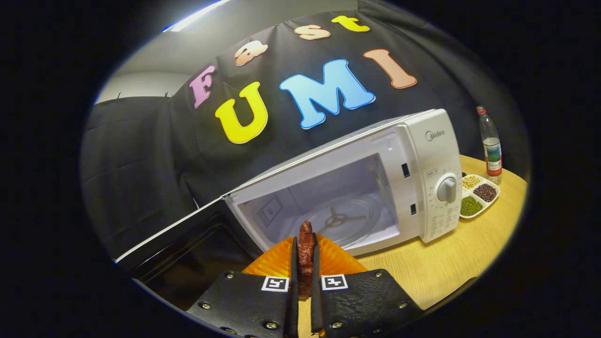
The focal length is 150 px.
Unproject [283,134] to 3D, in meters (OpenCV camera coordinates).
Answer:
(-0.087, -0.193, 0.606)

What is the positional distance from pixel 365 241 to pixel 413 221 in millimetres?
95

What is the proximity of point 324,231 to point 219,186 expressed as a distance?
640mm

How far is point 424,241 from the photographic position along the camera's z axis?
0.554ft

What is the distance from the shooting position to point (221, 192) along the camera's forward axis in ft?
2.386

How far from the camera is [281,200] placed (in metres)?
0.446

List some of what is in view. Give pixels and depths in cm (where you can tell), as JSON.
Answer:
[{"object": "microwave", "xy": [376, 187]}, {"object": "food", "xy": [306, 244], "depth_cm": 11.7}, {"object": "table", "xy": [469, 253]}, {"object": "glass turntable", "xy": [347, 218]}]

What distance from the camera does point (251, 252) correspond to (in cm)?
24.4

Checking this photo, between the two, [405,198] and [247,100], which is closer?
[405,198]

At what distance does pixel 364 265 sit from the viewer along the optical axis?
0.695 ft

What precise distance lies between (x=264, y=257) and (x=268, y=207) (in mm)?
280

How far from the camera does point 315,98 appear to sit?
0.541 meters

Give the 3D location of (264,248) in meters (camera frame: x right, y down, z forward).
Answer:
(-0.079, 0.162, 0.259)

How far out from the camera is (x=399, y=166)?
156 millimetres

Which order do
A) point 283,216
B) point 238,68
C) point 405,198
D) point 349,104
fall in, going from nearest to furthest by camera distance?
point 405,198
point 283,216
point 349,104
point 238,68

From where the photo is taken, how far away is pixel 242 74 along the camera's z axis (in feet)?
1.963

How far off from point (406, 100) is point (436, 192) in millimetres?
537

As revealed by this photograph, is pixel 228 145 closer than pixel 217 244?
No
